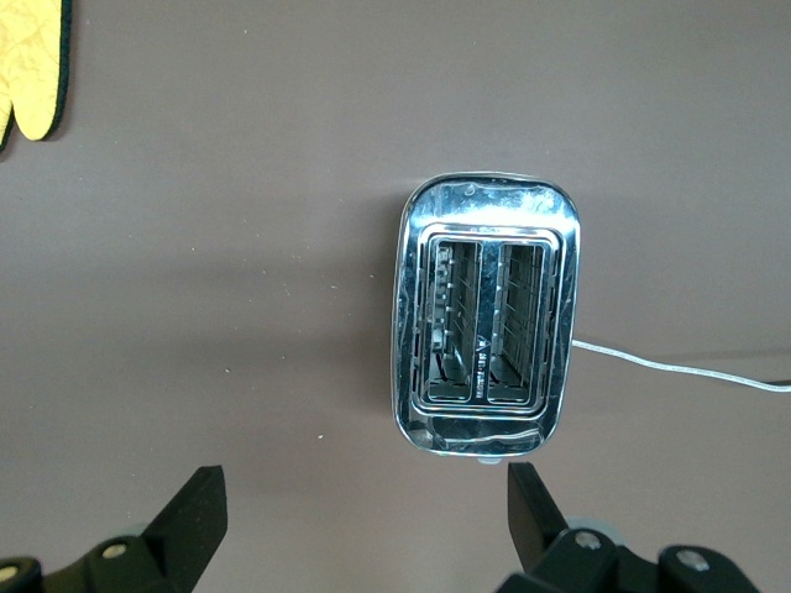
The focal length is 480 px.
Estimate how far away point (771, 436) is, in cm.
61.5
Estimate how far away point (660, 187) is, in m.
0.563
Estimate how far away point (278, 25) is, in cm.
53.6
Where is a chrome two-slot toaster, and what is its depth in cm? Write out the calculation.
Pixel: (486, 328)
Endpoints: (471, 456), (495, 174)
Apparent size = √((495 - 471)² + (456 - 174)²) = 283 px
Real size ≈ 24.9 cm
Distance from the camera = focal length · real size / apparent size = 480 · 24.9 / 283 = 42.2 cm
